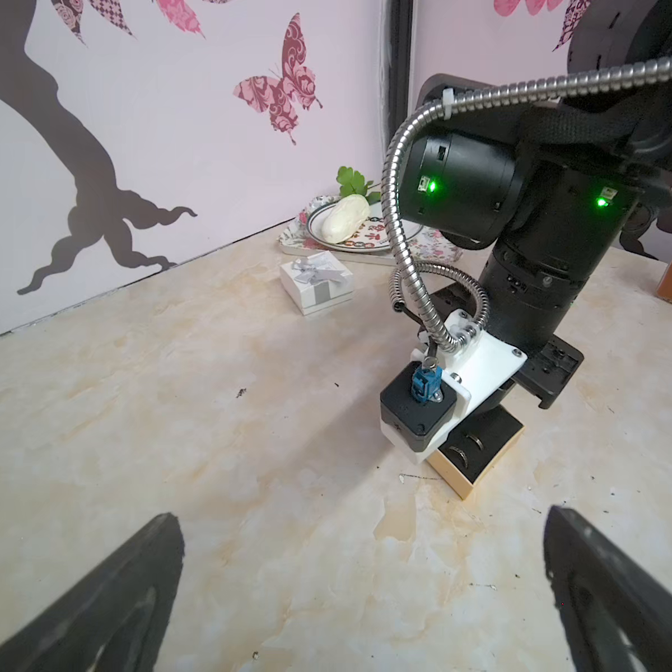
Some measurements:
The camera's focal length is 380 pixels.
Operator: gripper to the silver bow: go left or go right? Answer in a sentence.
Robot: For the silver bow, it's left.
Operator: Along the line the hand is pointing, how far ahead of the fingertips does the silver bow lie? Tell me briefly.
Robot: Still 38.8 cm.
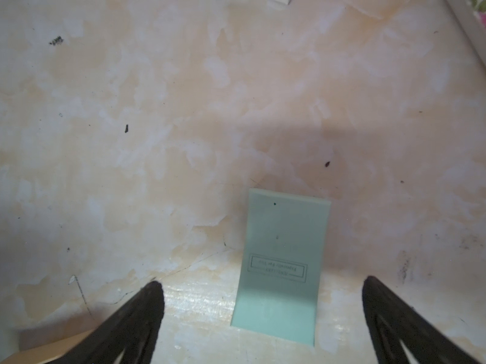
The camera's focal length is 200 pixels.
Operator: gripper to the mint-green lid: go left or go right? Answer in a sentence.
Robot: For the mint-green lid, it's right.
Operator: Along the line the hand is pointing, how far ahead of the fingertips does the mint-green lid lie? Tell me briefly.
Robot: Still 2.6 cm.
